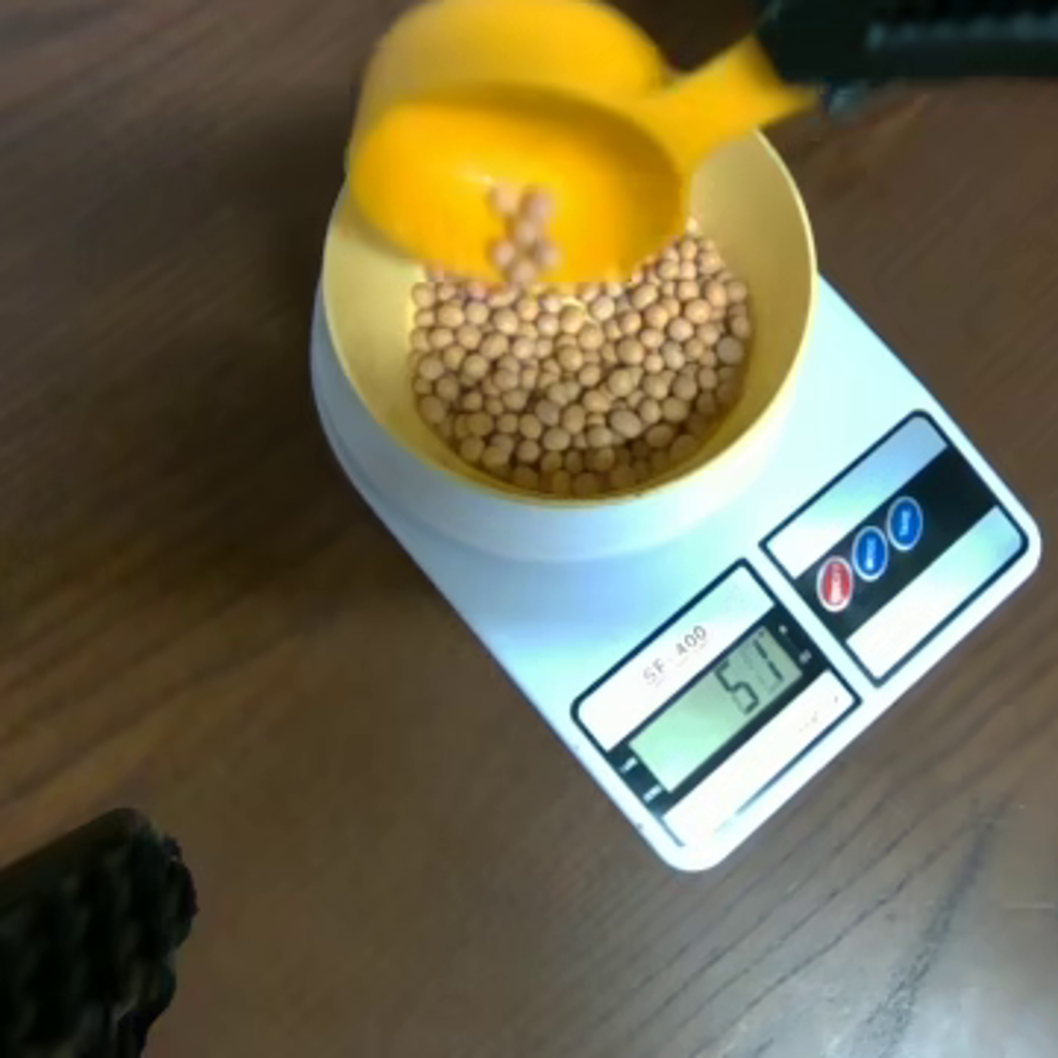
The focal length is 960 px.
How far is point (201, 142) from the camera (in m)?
0.323
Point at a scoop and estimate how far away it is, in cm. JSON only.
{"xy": [524, 89], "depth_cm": 16.1}
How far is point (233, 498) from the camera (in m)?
0.298
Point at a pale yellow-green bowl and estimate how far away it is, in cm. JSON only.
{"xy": [745, 204], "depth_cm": 25.3}
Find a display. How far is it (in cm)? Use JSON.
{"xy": [753, 674], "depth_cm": 27.7}
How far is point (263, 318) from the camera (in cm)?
31.1
